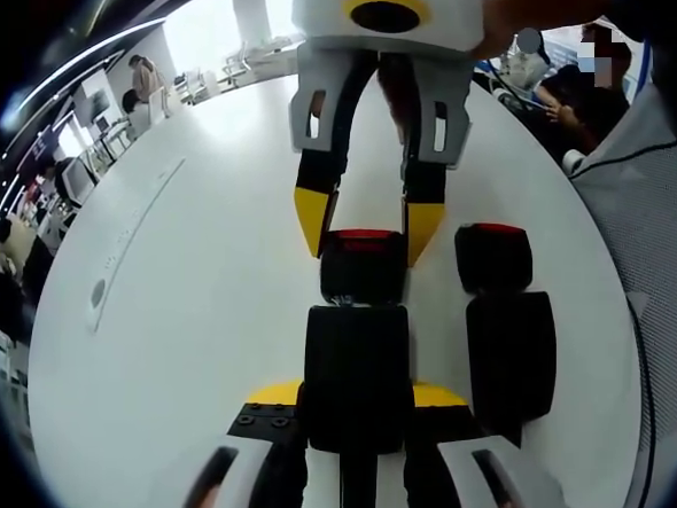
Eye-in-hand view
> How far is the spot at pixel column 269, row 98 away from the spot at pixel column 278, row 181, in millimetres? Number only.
348
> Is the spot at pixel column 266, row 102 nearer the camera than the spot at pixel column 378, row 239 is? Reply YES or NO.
NO
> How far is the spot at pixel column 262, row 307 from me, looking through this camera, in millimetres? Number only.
152
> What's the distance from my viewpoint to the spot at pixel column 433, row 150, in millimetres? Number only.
113
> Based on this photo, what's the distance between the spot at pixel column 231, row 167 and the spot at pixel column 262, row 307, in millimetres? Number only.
197
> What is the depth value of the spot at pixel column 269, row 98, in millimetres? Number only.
432
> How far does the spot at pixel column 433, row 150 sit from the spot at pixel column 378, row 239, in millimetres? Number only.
60
